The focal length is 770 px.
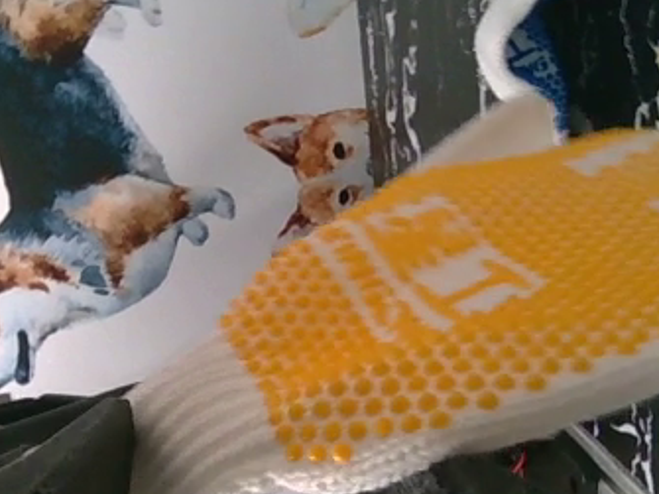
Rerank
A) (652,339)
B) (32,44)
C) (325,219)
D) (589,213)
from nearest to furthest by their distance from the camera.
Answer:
1. (652,339)
2. (589,213)
3. (32,44)
4. (325,219)

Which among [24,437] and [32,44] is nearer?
[24,437]

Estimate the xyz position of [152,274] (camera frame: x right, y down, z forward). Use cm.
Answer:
(-17.5, 2.8, 75.4)

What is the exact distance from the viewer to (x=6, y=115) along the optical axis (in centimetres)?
65.8

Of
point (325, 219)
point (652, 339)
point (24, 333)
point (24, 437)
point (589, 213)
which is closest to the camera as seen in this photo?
point (652, 339)

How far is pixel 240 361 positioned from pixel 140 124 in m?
0.60

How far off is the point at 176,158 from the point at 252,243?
117mm

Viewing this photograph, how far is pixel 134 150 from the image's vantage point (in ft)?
2.32

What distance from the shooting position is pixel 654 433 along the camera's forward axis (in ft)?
1.26

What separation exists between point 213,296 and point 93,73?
0.25m

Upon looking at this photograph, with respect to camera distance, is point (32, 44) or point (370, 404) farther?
point (32, 44)

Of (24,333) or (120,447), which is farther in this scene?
(24,333)

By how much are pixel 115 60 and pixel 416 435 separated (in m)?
0.63

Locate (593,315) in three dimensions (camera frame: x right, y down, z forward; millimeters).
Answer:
(39, 11, 118)

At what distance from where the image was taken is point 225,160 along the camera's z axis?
0.74m

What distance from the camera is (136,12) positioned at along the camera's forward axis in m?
0.67

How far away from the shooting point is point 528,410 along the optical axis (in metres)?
0.11

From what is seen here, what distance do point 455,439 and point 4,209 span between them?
657 millimetres

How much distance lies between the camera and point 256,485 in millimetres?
117

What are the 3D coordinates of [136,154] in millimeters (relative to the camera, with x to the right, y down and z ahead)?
(-178, -85, 709)

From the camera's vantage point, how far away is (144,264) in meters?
0.75

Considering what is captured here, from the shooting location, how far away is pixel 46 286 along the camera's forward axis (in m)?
0.72

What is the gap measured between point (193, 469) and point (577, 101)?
1.052 feet
